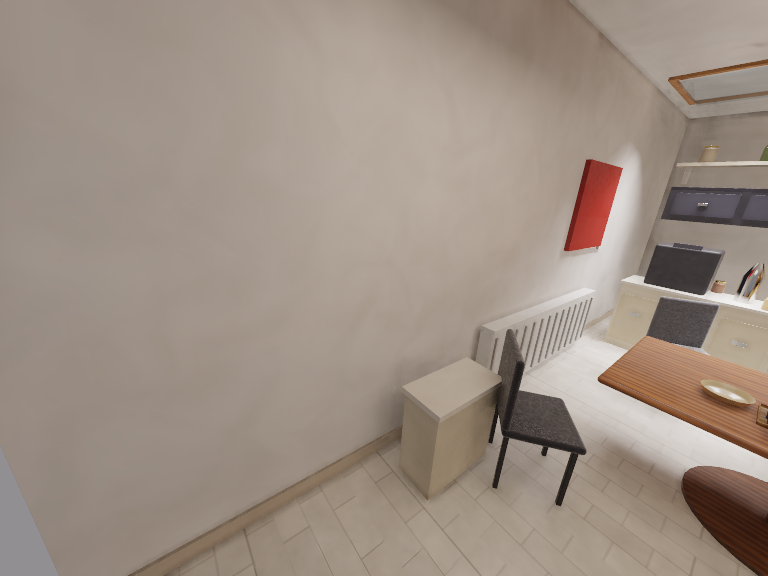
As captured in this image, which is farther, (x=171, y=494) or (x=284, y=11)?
(x=171, y=494)

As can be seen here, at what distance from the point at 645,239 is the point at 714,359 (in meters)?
3.754

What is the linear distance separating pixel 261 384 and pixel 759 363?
4680mm

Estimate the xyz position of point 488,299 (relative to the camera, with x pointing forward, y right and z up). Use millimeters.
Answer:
(2530, 893, -98)

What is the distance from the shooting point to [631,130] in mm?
3357

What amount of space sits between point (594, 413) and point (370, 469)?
2105 mm

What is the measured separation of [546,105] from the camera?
2.238m

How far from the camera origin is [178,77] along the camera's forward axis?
0.968m

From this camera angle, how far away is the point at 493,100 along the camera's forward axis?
1880mm

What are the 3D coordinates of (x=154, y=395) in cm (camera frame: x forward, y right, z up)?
(119.1, -92.3, -43.2)

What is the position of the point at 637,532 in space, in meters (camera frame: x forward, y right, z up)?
(1.728, 1.478, -1.426)

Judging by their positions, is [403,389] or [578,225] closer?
[403,389]

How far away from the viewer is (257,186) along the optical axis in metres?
1.201

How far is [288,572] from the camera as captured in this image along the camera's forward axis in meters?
1.457

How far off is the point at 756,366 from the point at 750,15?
10.245ft

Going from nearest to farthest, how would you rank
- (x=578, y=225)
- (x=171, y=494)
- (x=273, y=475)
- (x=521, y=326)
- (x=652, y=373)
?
1. (x=171, y=494)
2. (x=273, y=475)
3. (x=652, y=373)
4. (x=521, y=326)
5. (x=578, y=225)

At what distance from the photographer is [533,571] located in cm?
151.8

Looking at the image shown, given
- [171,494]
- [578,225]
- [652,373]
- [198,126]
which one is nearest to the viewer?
[198,126]

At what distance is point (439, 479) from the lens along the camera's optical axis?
6.074ft

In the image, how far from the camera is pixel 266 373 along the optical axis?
1.464 m

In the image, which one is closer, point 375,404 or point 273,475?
point 273,475

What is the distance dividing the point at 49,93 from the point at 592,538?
9.867 ft

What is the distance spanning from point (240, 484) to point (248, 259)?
1.204 m
